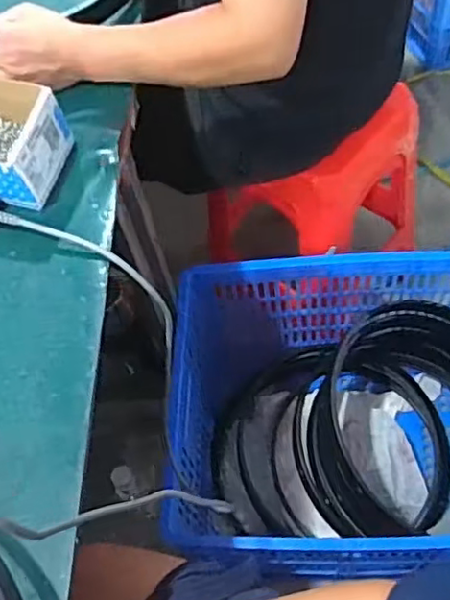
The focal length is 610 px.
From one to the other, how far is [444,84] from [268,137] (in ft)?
3.442

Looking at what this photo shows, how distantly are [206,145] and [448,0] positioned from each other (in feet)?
3.588

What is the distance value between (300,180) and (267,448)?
508 millimetres

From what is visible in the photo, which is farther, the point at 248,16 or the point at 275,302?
the point at 275,302

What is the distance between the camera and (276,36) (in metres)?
0.696

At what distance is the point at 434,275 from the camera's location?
1054 mm

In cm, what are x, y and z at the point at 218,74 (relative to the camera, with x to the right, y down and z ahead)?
(-0.4, -23.9, 72.0)

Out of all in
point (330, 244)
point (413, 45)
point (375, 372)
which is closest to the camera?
point (330, 244)

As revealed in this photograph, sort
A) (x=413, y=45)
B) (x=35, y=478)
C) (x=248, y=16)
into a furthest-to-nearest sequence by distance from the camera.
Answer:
(x=413, y=45) → (x=248, y=16) → (x=35, y=478)

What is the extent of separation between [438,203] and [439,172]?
7.7 cm

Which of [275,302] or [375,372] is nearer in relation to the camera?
[275,302]

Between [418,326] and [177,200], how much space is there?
1.901ft

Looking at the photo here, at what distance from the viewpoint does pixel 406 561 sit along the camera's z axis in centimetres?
86.3

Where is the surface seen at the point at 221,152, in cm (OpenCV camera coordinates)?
(-0.2, -20.9, 94.7)

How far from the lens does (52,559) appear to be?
492 millimetres

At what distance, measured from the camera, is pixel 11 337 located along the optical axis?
0.616 meters

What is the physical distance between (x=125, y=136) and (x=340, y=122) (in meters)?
0.322

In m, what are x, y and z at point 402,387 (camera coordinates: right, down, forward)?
(0.375, 0.185, 1.254)

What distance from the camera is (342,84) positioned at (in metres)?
0.857

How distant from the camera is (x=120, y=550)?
2.299 feet

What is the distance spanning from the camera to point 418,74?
5.914 feet

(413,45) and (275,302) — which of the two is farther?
(413,45)

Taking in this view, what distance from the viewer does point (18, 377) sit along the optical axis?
594 mm
